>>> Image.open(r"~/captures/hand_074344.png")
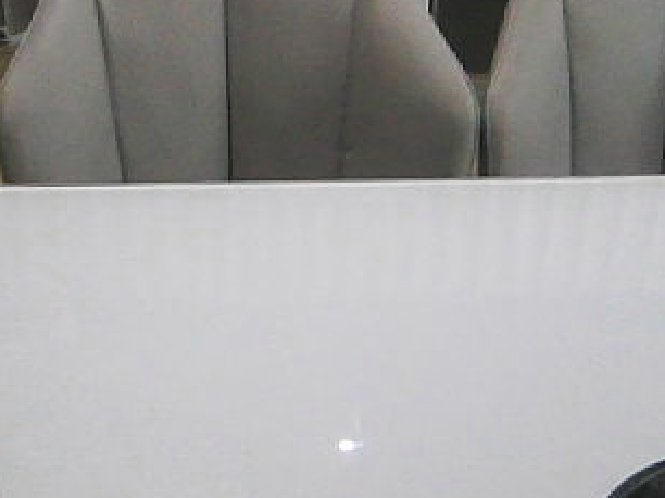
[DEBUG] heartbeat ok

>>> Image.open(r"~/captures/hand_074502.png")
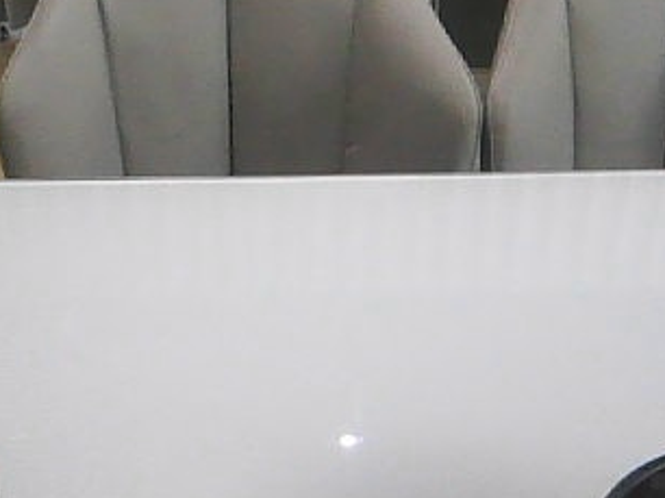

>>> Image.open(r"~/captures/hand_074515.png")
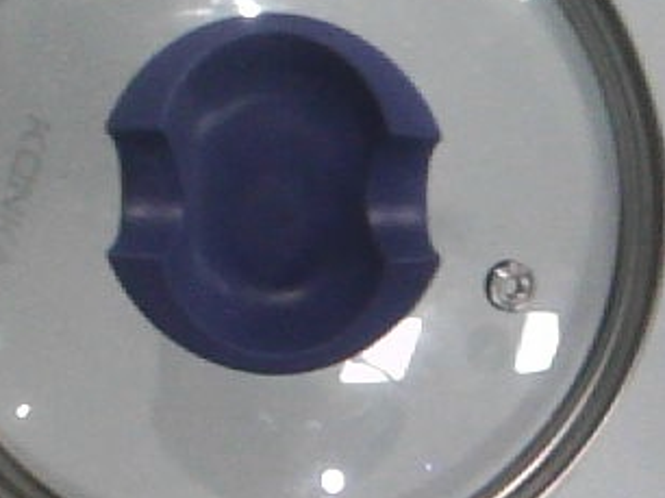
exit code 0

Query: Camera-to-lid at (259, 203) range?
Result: 18.8 centimeters.
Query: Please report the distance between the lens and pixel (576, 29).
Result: 24.1 centimeters.
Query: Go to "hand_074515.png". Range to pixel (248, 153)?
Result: 18.8 centimeters.
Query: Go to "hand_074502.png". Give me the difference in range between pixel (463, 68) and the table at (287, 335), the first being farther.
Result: 43.6 centimeters.
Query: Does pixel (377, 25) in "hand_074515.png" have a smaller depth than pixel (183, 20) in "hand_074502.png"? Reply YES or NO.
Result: YES.
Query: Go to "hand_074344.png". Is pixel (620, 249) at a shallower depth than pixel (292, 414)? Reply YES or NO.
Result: NO.
